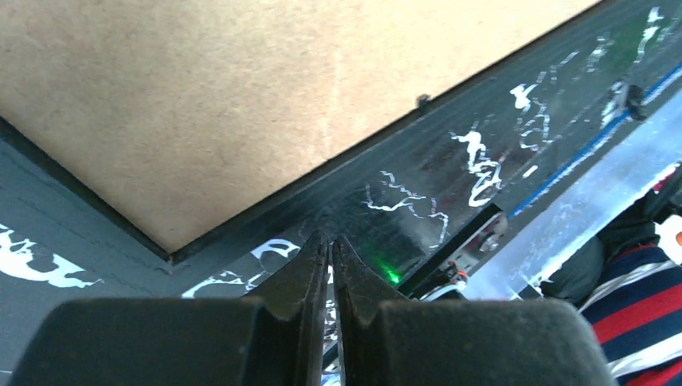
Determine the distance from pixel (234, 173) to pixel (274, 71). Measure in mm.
32 mm
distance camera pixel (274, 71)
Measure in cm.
8.8 cm
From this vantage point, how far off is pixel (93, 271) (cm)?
10.1 cm
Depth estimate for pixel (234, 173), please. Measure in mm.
102 mm
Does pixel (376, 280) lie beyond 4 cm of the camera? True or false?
true
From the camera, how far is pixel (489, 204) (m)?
0.263 m
